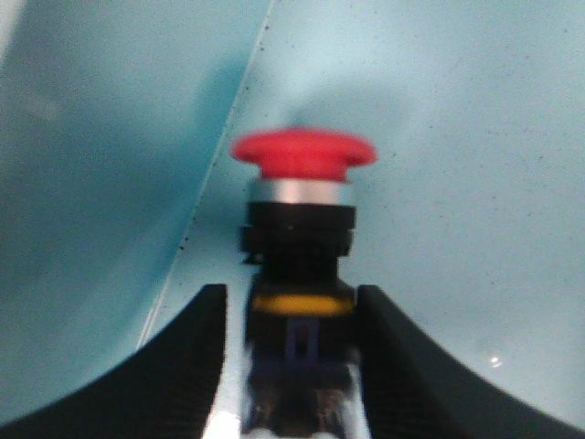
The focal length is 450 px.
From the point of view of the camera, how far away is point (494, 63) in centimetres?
16.4

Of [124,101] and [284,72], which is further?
[284,72]

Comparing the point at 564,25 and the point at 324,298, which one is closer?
the point at 324,298

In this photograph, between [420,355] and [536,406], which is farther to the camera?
[536,406]

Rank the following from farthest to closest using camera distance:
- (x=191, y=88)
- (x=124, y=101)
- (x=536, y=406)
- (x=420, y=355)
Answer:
(x=536, y=406) > (x=191, y=88) > (x=124, y=101) > (x=420, y=355)

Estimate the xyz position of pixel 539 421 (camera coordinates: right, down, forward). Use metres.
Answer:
(0.034, 0.029, 0.062)

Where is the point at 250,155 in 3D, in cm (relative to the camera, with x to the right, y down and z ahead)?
(-1.0, -1.4, 11.9)

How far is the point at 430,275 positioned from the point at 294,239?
0.071 m

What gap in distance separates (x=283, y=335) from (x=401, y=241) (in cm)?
7.2

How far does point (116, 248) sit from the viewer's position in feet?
0.399

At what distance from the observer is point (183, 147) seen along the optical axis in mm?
139

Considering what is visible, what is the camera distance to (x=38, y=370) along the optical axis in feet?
0.354

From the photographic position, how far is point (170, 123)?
128 millimetres

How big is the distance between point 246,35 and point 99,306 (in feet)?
0.333

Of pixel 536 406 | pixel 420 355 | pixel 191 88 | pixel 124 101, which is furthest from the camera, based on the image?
pixel 536 406

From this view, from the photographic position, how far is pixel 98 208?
10.8 centimetres

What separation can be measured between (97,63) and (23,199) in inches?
1.26

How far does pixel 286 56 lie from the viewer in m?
0.166

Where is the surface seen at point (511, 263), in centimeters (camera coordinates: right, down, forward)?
(7.9, 2.0, 16.1)

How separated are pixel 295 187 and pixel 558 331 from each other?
0.379ft

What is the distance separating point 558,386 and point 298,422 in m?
0.108

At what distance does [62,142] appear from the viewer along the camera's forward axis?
0.302 feet

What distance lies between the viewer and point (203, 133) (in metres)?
0.149
